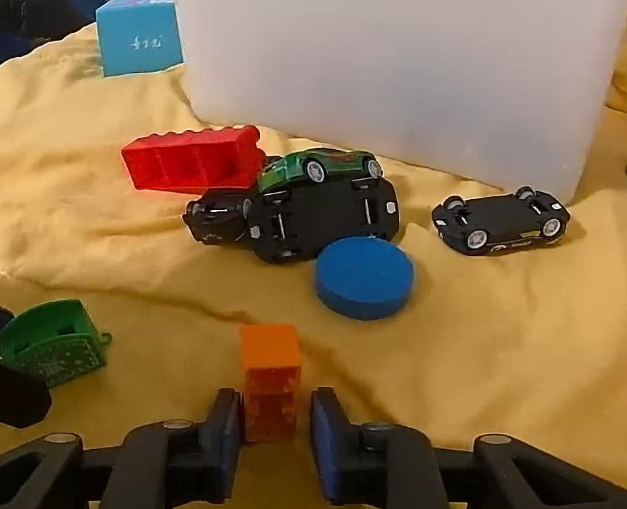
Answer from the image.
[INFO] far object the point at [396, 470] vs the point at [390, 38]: The point at [390, 38]
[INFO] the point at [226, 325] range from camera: 0.194 metres
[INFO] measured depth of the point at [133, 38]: 0.390 metres
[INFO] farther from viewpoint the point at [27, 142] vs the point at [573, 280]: The point at [27, 142]
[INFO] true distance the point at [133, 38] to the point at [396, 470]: 0.406 metres
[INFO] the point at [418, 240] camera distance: 0.235 metres
